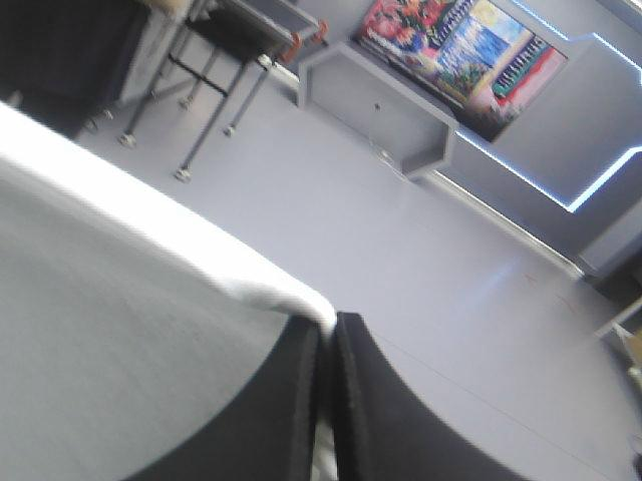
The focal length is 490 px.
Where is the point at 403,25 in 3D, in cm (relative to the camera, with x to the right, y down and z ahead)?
(48.1, -110.5, 286.8)

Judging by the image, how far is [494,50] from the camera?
9.488ft

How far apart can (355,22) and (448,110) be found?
0.772 metres

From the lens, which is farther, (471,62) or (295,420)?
(471,62)

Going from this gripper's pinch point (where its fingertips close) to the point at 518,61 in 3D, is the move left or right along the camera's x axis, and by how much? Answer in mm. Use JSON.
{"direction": "right", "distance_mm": 1150}

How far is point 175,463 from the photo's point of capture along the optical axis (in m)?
0.062

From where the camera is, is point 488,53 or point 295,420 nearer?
point 295,420

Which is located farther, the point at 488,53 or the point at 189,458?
the point at 488,53

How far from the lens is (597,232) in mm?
3375

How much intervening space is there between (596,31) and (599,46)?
87 millimetres

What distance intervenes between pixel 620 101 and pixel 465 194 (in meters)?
1.054

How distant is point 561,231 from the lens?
3399 mm

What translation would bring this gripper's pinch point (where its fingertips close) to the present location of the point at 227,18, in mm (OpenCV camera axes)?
(-289, -650, 1425)

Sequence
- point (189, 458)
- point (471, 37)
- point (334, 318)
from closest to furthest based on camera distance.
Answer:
1. point (189, 458)
2. point (334, 318)
3. point (471, 37)

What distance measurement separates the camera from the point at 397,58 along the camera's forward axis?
9.675ft

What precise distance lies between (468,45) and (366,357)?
309.3cm

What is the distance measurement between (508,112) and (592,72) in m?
0.504

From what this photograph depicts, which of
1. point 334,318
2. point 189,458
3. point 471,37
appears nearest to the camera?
point 189,458

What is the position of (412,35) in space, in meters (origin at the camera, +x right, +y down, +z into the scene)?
(0.536, -1.052, 2.880)

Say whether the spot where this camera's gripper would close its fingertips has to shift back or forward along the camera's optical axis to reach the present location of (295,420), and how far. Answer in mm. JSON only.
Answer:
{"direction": "back", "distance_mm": 48}

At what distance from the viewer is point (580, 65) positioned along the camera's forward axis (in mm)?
2918

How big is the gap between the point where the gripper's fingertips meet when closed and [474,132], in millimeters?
3201

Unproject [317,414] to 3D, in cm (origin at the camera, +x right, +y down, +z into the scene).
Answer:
(-0.1, 4.1, 10.4)

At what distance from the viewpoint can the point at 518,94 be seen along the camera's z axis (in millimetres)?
2990

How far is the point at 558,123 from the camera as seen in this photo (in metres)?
3.068

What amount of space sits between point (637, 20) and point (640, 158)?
0.853 metres

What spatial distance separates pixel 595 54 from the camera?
2887mm
